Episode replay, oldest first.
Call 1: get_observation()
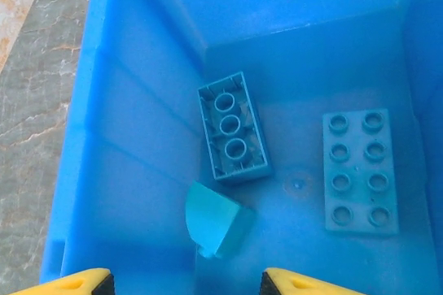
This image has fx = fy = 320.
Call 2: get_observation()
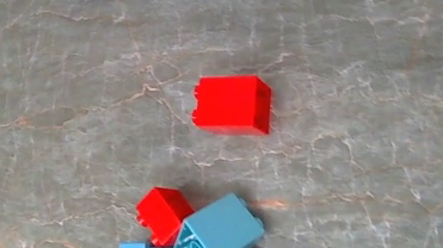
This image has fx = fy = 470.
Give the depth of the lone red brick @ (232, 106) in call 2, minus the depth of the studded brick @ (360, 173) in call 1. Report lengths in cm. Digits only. 12.8
